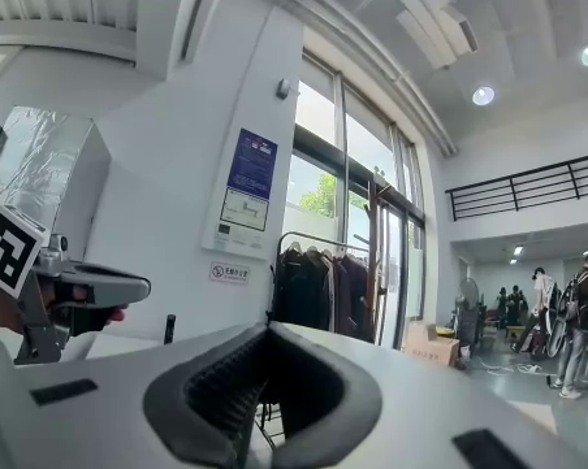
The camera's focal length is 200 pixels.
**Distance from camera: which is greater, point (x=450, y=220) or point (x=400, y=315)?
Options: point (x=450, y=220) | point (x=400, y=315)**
point (x=450, y=220)

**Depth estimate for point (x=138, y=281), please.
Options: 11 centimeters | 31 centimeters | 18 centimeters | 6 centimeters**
18 centimeters

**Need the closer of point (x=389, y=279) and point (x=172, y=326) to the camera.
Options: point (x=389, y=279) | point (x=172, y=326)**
point (x=172, y=326)

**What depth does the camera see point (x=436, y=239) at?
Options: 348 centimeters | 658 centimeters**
348 centimeters

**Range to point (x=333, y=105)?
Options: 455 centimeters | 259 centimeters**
259 centimeters

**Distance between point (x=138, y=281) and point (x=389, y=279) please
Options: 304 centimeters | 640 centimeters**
304 centimeters

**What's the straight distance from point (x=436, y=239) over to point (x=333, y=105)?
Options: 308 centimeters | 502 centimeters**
308 centimeters

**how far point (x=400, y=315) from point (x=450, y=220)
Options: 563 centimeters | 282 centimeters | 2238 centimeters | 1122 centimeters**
282 centimeters

